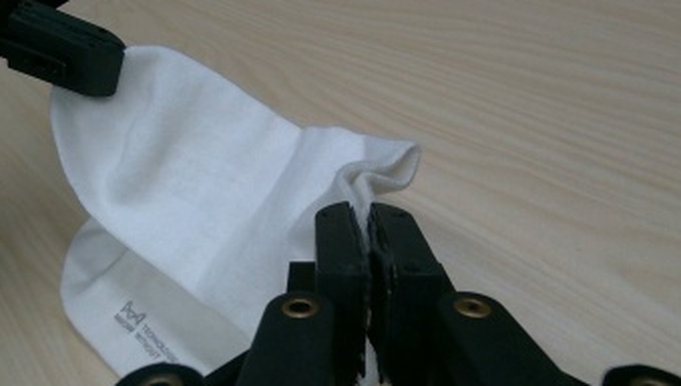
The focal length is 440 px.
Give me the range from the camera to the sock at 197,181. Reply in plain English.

The camera sees the sock at 197,181 at a depth of 17.7 centimetres.

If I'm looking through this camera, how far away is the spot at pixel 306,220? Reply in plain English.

The spot at pixel 306,220 appears at a camera distance of 13.8 centimetres.

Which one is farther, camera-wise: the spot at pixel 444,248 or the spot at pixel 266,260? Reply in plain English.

Comparing how far the spot at pixel 444,248 and the spot at pixel 266,260 are from the camera, the farther is the spot at pixel 444,248.

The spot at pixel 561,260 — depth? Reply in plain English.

The z-distance from the camera to the spot at pixel 561,260 is 19.4 centimetres.

